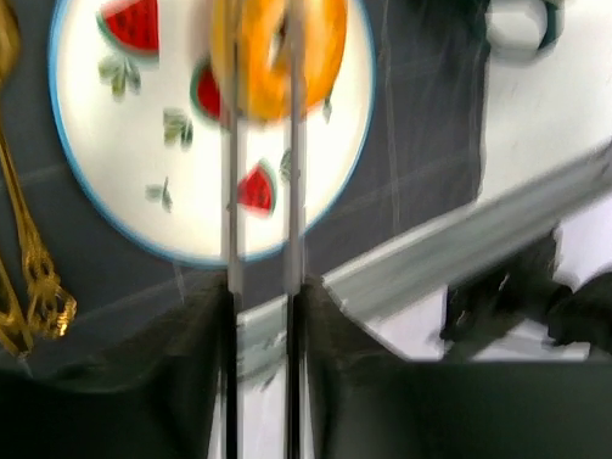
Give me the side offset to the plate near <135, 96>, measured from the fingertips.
Left by 0.074 m
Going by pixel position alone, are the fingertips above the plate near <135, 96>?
No
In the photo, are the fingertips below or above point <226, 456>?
Above
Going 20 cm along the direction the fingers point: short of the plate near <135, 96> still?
No
